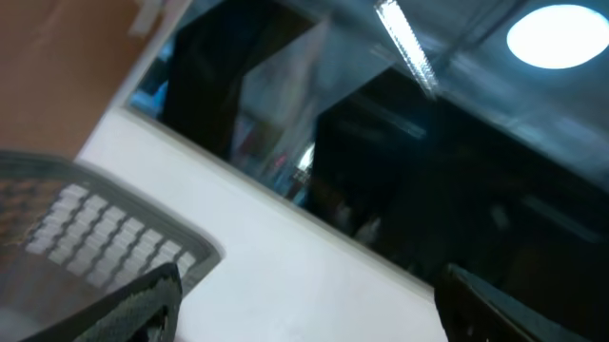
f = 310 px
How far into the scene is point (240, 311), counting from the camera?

about 26.9 in

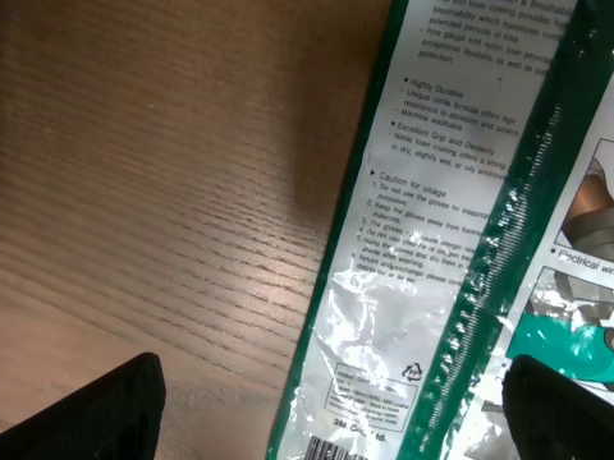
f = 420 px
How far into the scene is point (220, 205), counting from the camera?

about 6.8 in

